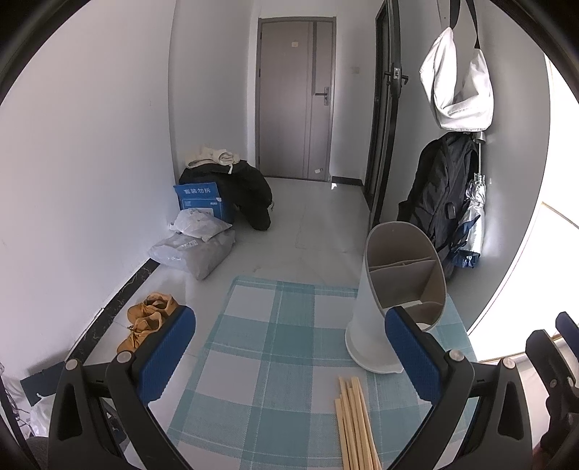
What's the depth of the white utensil holder at column 372, row 319 in this frame?
Answer: 22 cm.
Estimate the camera's range to the blue box at column 203, row 199.
Answer: 121 cm.
Please determine how far apart the black backpack at column 438, row 195 and the blue-and-white checked cloth at column 275, row 365 are.
Answer: 48 cm.
What's the 3D distance the white utensil holder at column 372, row 319 to the blue box at column 203, row 199?
Answer: 121 cm.
Which is the more distant of the black backpack at column 438, row 195 and the surface at column 364, row 218?
Answer: The surface at column 364, row 218.
Which of the surface at column 218, row 341 and the surface at column 137, row 157 is at the front, depth-wise?
Answer: The surface at column 218, row 341.
hey which is further back, the surface at column 312, row 436 or the blue-and-white checked cloth at column 275, row 365
Answer: The blue-and-white checked cloth at column 275, row 365.
